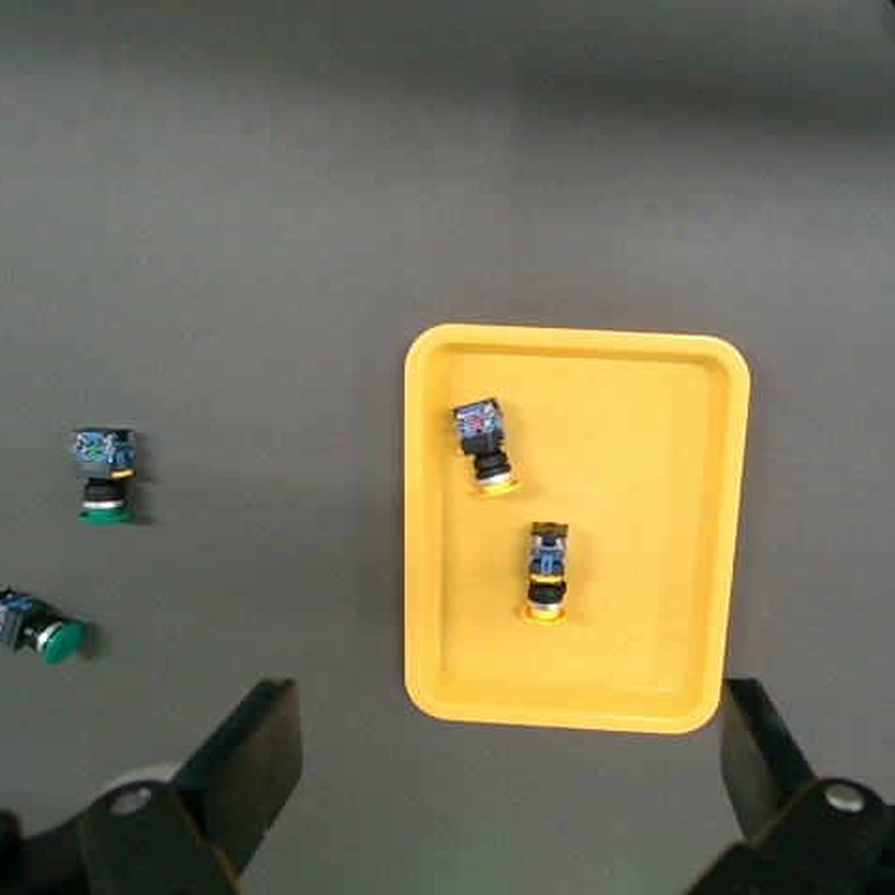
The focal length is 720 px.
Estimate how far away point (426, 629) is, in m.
0.613
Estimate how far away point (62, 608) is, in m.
0.655
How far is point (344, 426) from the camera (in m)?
0.607
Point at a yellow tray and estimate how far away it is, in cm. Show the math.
Position in the image: (623, 446)
Edges: (559, 727), (579, 330)
Size in pixels = sqrt((579 - 559)^2 + (727 - 330)^2) = 398 px
Physical size ≈ 33.7 cm
Depth = focal length * physical size / size in pixels = 720 * 33.7 / 398 = 61.0 cm
